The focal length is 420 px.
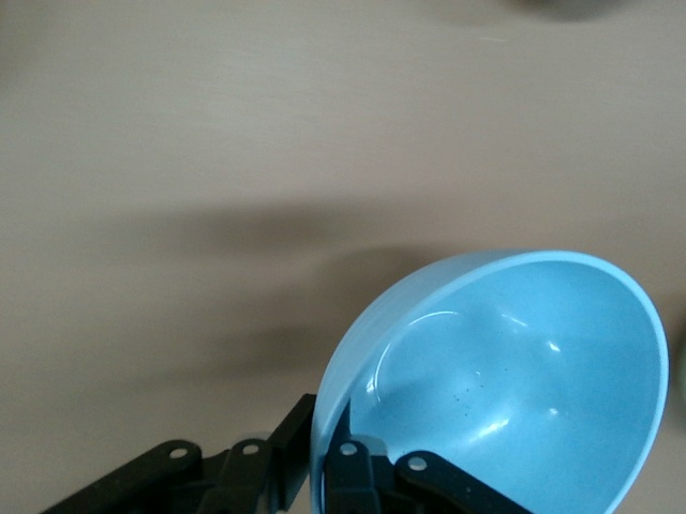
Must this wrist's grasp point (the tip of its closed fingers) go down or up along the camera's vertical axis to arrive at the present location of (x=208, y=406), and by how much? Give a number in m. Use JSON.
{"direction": "down", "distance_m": 0.029}

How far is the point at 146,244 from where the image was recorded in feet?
0.759

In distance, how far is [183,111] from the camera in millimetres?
220

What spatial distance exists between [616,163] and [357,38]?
0.598 ft

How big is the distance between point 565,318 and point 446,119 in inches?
5.53

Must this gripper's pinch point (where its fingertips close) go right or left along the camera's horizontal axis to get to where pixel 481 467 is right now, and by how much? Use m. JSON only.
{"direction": "right", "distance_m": 0.065}

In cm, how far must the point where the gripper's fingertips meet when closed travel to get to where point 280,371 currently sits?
10.1

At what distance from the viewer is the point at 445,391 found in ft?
0.556

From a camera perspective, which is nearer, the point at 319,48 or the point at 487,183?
the point at 319,48

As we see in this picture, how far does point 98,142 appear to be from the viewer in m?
0.217

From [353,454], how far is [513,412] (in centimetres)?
8.2

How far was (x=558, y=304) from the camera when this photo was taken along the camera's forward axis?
0.482 ft

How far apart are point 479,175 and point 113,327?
23.6 cm

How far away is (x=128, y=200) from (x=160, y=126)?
0.044 meters

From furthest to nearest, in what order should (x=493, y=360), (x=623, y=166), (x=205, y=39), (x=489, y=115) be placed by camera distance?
1. (x=623, y=166)
2. (x=489, y=115)
3. (x=205, y=39)
4. (x=493, y=360)

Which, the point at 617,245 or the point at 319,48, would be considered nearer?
the point at 319,48

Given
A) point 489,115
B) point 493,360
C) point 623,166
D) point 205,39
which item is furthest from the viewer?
point 623,166

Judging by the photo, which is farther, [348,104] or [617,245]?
[617,245]

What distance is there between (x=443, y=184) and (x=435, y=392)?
0.429 feet

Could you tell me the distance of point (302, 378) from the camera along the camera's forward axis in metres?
0.264

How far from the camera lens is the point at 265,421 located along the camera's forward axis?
26.8cm

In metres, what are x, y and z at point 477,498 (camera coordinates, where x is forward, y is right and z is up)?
(0.096, 0.031, -0.055)

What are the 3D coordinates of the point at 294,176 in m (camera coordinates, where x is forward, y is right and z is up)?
(0.235, -0.029, 0.048)

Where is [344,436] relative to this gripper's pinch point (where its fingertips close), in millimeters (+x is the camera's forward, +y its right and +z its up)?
(-35, 10, 8)

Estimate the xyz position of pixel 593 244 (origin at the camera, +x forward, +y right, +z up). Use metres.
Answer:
(0.277, 0.166, 0.011)

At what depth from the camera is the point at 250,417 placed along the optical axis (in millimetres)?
266

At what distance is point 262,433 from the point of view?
26.9cm
